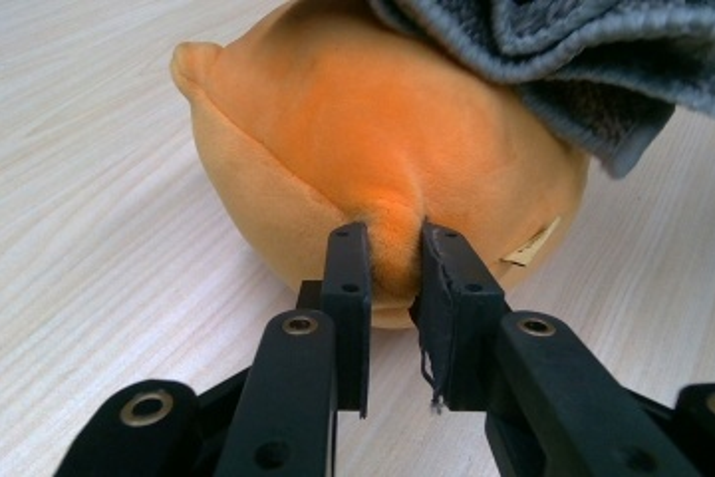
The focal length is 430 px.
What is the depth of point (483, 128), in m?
0.123
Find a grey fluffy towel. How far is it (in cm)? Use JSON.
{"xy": [604, 60], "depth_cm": 11.0}
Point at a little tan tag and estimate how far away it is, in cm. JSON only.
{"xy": [521, 257], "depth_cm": 13.0}
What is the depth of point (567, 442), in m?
0.049
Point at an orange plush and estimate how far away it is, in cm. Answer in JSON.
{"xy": [354, 130], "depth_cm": 10.7}
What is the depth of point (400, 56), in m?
0.114
